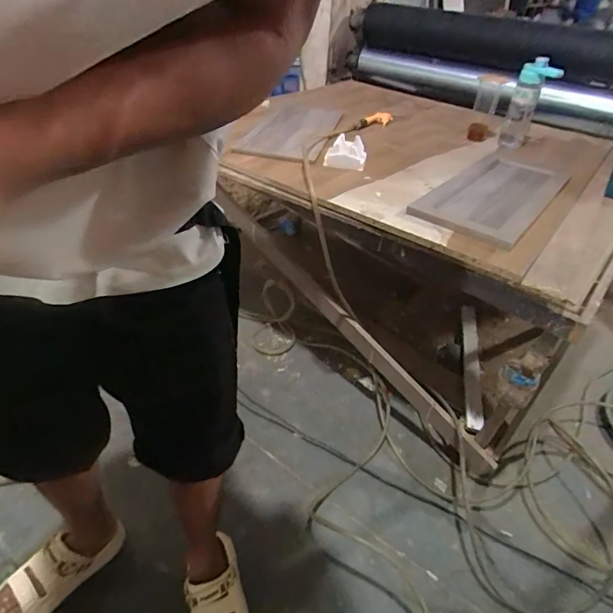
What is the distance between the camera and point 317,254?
1.99 meters

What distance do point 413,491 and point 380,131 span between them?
119.1 cm

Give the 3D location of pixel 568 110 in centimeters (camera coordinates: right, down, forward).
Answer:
(114.9, -85.6, 176.3)

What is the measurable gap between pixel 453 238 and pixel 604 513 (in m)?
0.84

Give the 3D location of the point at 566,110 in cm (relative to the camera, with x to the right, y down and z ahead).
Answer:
(114.8, -86.3, 177.8)

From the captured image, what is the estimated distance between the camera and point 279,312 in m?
1.51

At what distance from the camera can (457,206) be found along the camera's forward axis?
3.160 ft

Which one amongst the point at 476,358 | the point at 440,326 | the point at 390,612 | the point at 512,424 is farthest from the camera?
the point at 440,326

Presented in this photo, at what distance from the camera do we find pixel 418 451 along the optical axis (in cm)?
116.8

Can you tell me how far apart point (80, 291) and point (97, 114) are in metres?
0.22

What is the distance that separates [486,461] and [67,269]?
1.04m

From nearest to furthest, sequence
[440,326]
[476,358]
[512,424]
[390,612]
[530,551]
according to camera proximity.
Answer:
[390,612]
[530,551]
[512,424]
[476,358]
[440,326]

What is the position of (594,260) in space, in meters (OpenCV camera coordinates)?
(0.606, -0.097, 0.836)

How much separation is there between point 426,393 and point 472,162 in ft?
2.21

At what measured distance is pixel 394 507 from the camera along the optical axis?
3.390 feet

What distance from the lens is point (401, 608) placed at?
86.6 centimetres

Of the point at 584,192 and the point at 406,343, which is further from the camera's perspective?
the point at 406,343

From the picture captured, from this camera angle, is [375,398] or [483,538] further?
[375,398]

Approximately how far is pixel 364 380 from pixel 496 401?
39.7cm

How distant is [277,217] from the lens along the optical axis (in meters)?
2.14

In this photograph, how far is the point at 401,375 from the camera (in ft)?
3.62

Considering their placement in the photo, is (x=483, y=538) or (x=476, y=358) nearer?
(x=483, y=538)

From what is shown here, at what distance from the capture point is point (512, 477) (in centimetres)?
107.5
